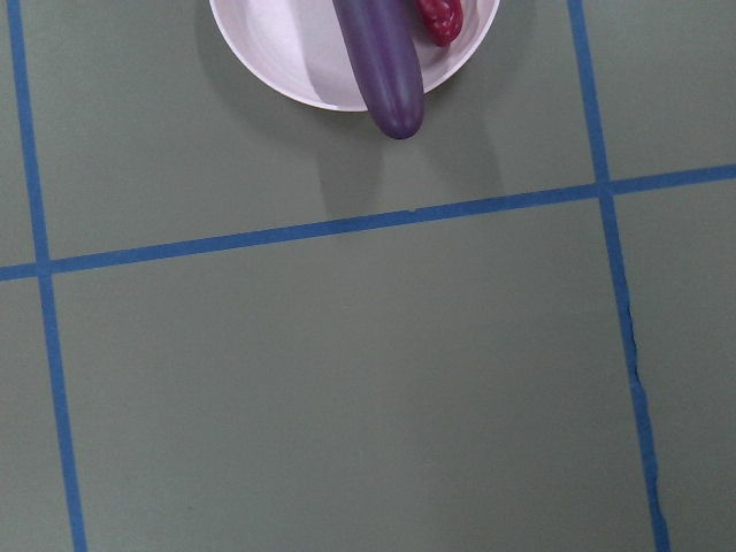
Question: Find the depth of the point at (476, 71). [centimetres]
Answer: 37.8 cm

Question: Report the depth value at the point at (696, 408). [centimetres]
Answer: 36.7 cm

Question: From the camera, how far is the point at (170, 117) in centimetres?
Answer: 38.8 cm

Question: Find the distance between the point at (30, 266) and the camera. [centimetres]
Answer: 39.1 cm

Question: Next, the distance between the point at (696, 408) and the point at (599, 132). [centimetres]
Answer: 20.3 cm

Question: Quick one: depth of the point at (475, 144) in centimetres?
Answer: 37.7 cm

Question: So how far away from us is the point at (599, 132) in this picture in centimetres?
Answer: 37.3 cm

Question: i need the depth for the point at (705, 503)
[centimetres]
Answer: 36.5 cm

